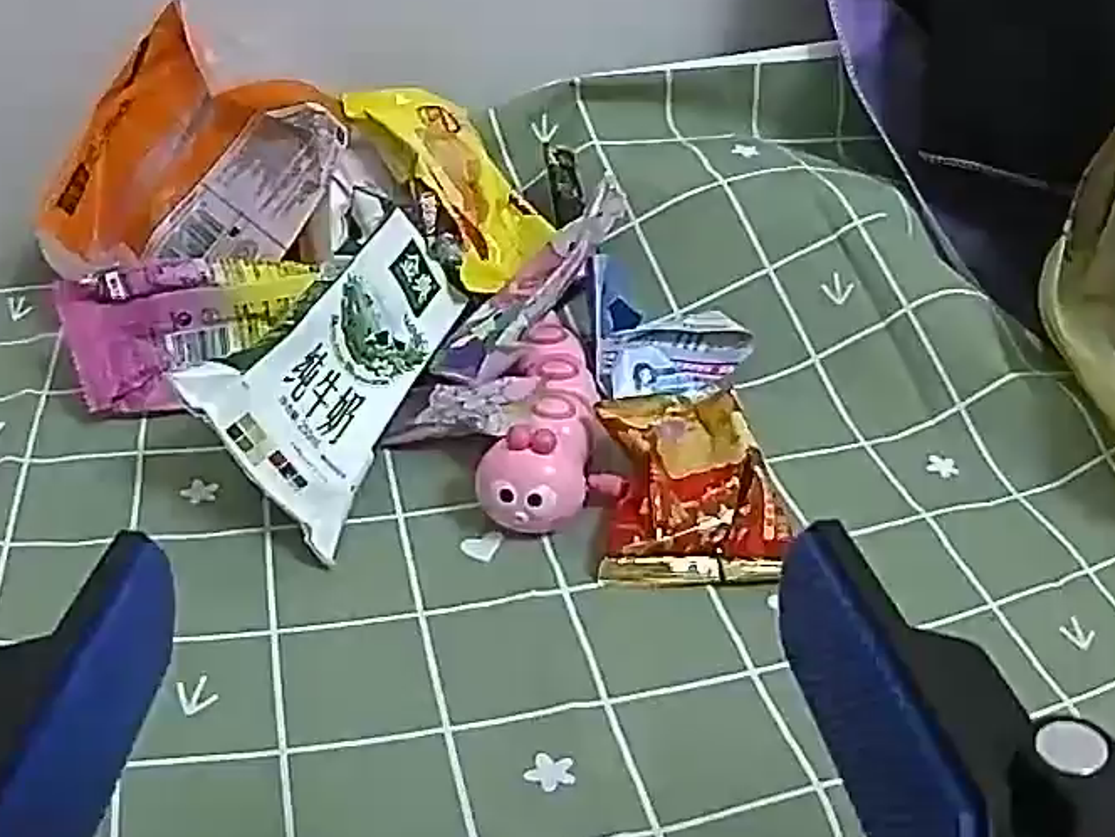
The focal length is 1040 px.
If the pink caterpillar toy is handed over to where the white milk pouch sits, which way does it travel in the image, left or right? left
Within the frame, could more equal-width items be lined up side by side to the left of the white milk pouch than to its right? no
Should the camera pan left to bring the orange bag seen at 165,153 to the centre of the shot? yes
